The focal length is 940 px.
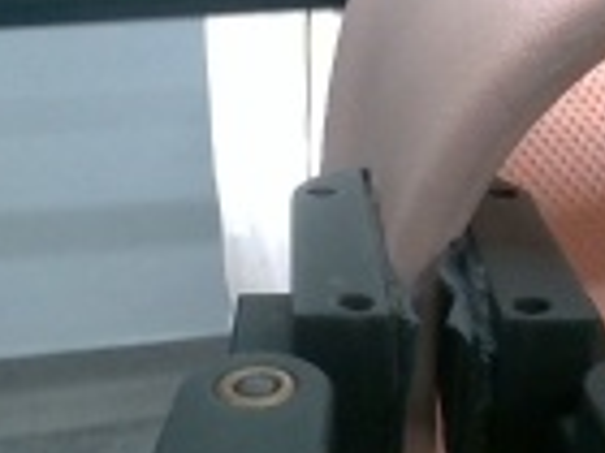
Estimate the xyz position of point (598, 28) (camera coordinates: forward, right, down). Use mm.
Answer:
(92, 29, -19)

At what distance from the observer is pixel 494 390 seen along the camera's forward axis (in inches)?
3.39

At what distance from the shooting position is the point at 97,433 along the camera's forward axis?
1585 mm

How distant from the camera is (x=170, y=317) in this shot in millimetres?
1738

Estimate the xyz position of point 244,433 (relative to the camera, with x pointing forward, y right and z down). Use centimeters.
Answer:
(7.3, -0.4, 1.6)

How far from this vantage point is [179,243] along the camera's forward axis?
1682mm

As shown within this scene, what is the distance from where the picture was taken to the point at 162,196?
5.373ft

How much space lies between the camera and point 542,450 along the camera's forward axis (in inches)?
3.43

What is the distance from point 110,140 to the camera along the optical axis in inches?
62.23

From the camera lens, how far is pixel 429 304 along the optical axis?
10.4 centimetres

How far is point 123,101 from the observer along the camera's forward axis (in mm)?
1557

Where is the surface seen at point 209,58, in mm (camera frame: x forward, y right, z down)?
(1562, -150, -275)
